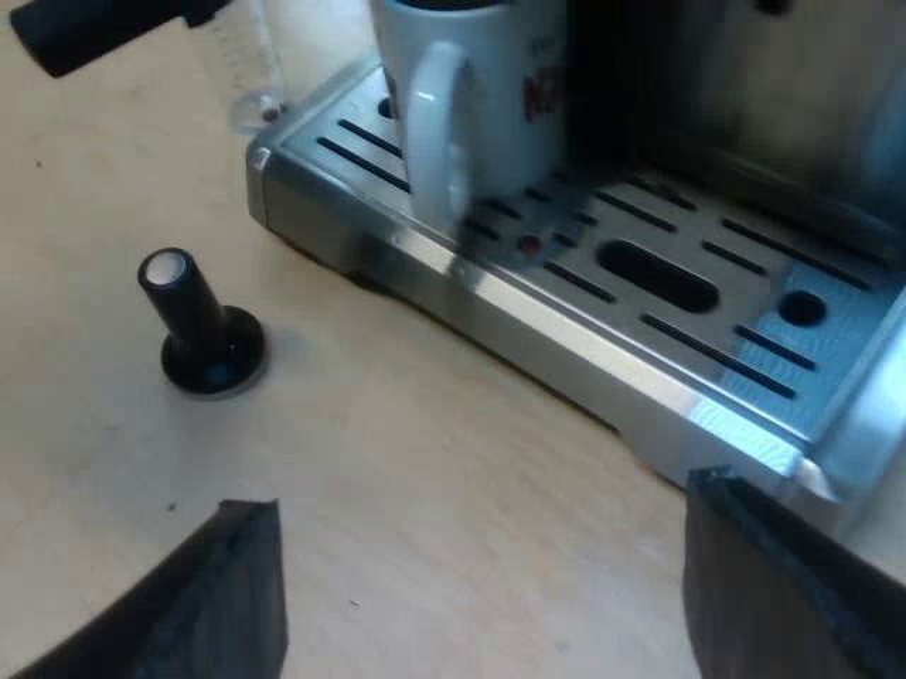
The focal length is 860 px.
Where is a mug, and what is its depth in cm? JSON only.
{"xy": [473, 67], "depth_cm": 33.8}
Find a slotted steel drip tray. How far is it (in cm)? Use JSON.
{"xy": [728, 338], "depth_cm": 34.4}
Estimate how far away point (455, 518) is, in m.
0.371
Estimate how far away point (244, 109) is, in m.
0.513
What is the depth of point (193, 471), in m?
0.395
